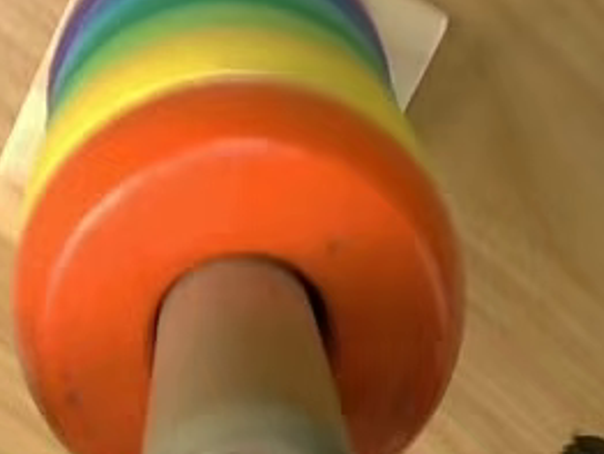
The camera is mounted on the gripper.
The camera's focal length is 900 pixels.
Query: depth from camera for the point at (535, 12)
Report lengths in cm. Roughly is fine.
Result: 24
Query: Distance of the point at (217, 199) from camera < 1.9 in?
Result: No.
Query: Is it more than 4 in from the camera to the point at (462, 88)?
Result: Yes.
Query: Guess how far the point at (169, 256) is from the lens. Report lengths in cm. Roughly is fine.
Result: 11
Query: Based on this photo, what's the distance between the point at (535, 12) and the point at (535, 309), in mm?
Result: 85
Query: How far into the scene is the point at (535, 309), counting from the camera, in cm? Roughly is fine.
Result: 26
